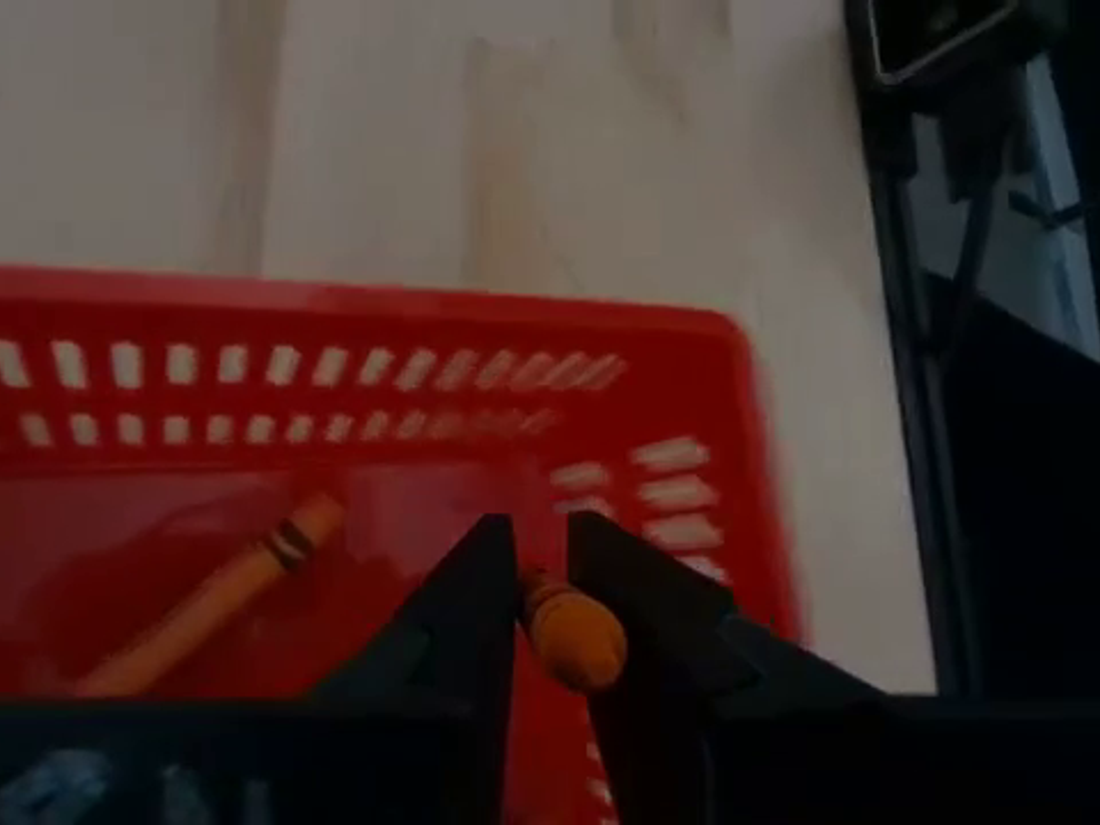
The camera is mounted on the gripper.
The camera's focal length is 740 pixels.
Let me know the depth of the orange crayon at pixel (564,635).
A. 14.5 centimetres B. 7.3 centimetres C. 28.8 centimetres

B

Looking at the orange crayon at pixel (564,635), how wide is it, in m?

0.012 metres

